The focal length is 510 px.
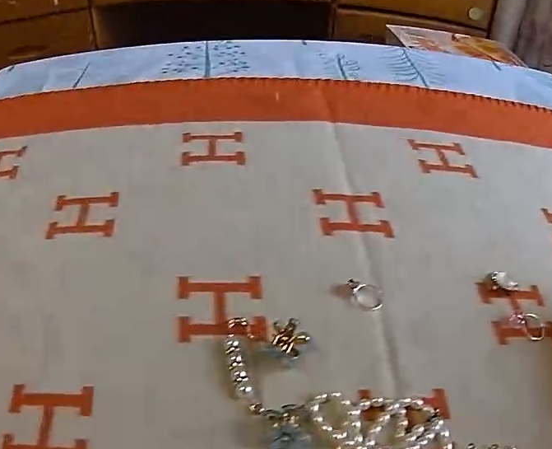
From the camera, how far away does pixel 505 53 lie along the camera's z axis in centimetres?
86.3

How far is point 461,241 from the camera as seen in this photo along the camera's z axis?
0.314m

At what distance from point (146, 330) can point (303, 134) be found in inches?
8.11

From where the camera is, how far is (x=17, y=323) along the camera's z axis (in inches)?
10.00

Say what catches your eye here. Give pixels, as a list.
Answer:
- chain (242, 374)

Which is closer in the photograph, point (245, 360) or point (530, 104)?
point (245, 360)

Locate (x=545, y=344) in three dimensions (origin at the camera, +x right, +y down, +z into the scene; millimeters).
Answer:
(157, 60, 258)

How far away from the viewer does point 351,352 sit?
0.815 ft

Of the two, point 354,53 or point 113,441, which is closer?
point 113,441

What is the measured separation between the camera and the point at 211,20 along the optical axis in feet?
3.428

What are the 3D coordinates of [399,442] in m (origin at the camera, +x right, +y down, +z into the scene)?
(0.058, 0.096, 0.210)

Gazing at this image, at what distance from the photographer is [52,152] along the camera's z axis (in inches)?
14.68

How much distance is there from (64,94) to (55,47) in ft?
2.314

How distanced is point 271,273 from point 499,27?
96.9cm

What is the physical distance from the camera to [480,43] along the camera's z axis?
34.56 inches

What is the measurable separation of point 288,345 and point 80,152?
23.7 centimetres

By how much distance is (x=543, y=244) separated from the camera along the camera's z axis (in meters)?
0.320

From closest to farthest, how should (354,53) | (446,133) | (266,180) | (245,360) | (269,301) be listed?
(245,360) < (269,301) < (266,180) < (446,133) < (354,53)
